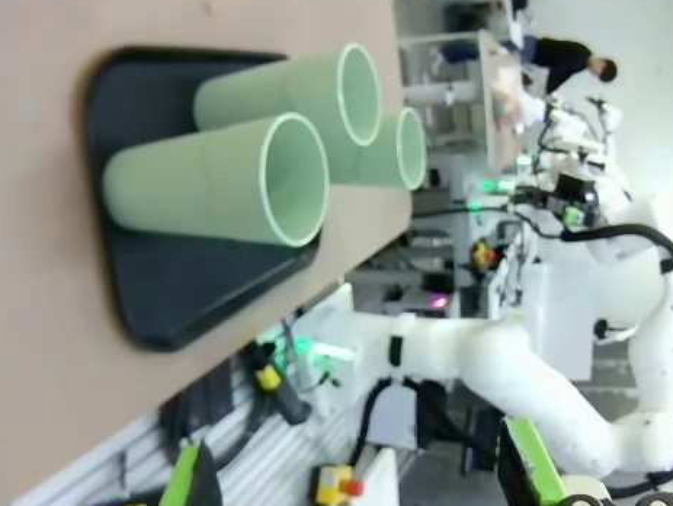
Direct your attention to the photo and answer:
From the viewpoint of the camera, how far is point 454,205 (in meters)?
2.191

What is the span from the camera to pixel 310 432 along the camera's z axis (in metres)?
1.009

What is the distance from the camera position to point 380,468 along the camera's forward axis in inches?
46.85

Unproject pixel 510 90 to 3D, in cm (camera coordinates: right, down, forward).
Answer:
(69.7, -64.3, 196.9)

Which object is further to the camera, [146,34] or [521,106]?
[521,106]

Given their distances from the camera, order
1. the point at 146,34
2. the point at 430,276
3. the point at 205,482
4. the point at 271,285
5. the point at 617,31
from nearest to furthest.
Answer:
1. the point at 205,482
2. the point at 146,34
3. the point at 271,285
4. the point at 430,276
5. the point at 617,31

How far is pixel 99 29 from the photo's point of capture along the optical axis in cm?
36.8

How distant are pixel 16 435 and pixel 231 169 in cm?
24.4

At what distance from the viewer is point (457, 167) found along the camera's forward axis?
2.171 meters

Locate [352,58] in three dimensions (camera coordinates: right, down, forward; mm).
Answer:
(15, -170, 444)

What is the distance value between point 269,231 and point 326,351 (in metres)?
0.650

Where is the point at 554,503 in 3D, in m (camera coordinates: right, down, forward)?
(0.053, 0.061, 0.111)

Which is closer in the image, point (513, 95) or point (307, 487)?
point (307, 487)

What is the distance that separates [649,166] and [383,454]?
4.362 meters

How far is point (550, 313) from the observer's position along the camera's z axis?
93.78 inches

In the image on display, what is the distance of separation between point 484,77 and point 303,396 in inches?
57.51

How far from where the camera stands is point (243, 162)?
1.016 feet

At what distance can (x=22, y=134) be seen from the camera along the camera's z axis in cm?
31.6

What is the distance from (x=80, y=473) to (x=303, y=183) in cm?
43.1

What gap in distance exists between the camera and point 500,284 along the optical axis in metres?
2.519

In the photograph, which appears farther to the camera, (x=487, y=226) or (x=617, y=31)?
(x=617, y=31)

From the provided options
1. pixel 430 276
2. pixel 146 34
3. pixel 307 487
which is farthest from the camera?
pixel 430 276

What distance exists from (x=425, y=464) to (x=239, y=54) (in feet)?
13.622
